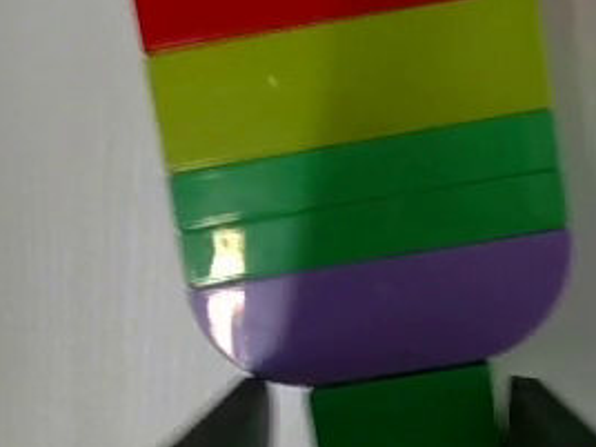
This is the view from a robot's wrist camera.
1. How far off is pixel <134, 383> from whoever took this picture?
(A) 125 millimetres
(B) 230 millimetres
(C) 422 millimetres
B
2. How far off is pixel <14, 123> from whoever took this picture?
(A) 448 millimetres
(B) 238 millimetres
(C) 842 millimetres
B
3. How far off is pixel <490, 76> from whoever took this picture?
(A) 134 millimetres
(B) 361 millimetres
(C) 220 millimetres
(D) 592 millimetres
A
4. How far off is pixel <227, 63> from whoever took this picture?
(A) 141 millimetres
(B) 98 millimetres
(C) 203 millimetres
A
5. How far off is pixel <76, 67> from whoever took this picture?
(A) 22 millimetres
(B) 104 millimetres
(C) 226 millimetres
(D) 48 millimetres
C
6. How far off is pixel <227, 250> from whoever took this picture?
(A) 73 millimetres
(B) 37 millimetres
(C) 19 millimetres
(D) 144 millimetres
D
